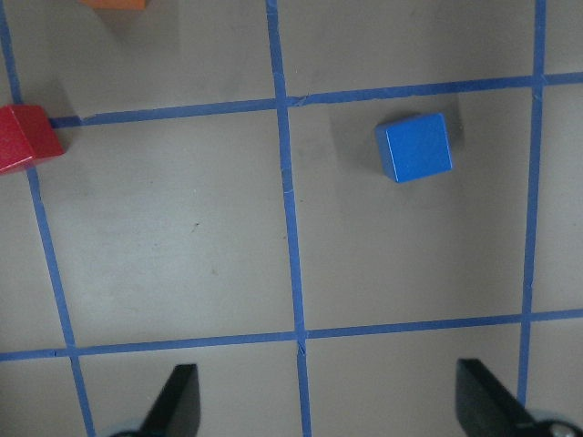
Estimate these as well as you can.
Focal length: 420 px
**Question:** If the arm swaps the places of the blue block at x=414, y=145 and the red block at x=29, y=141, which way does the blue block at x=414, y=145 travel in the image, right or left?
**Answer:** left

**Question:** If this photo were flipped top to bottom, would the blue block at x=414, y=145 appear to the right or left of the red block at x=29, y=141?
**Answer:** right

